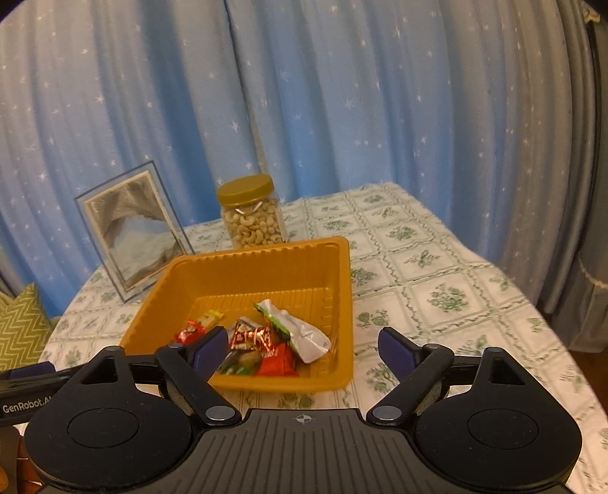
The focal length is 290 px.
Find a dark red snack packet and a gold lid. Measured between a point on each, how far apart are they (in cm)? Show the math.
Dark red snack packet: pixel (279, 362), depth ~ 27.7 cm
Gold lid: pixel (247, 189), depth ~ 42.2 cm
Gap across the image ~ 22.2 cm
Depth gap = 42.2 - 27.7 = 14.5 cm
Distance = sqrt(gap across the image**2 + depth gap**2) = sqrt(22.2**2 + 14.5**2) = 26.5 cm
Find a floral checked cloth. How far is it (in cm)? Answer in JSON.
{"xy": [418, 282], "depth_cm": 36.6}
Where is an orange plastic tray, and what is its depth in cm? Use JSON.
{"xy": [304, 278], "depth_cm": 39.4}
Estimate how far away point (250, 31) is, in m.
0.498
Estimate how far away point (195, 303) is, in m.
0.425
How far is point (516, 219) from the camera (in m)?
0.916
